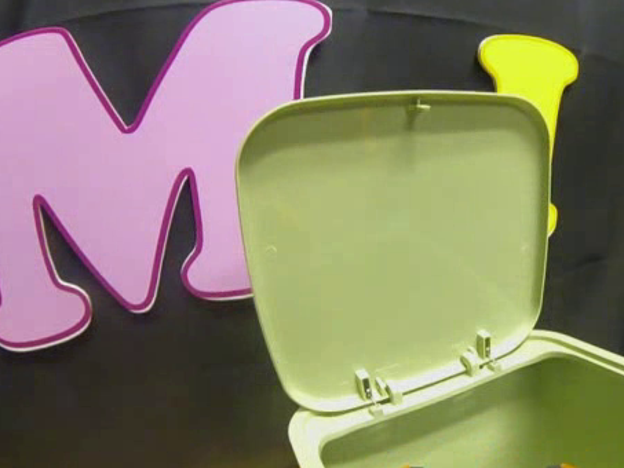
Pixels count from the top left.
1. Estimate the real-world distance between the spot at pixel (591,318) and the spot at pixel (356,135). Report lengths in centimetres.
54.6 cm.
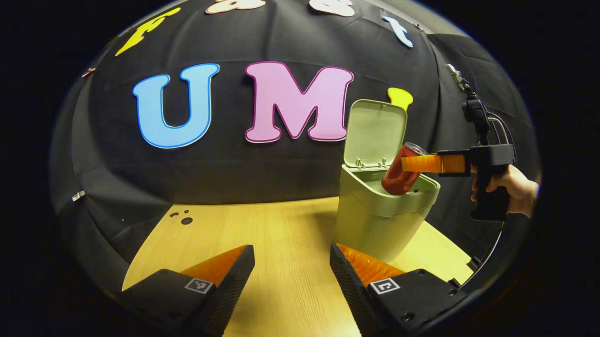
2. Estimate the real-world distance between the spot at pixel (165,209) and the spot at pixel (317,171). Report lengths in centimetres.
71.6 cm.
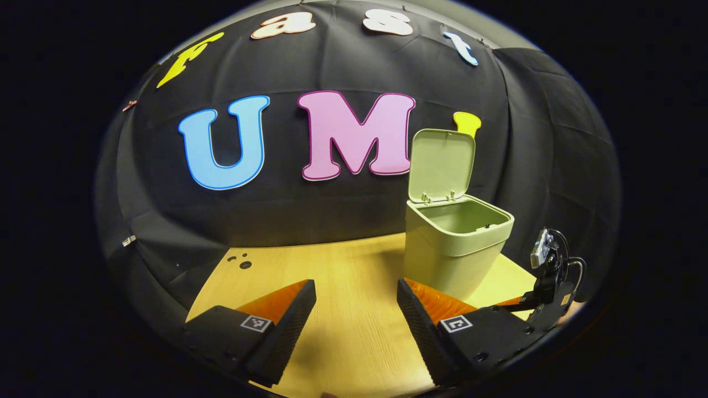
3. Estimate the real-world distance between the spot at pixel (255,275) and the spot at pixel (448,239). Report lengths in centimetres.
57.8 cm.
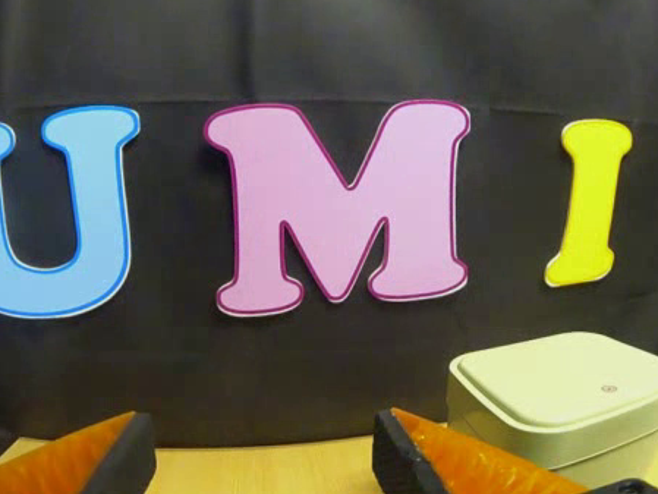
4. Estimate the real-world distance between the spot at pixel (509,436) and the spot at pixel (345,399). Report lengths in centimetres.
39.2 cm.
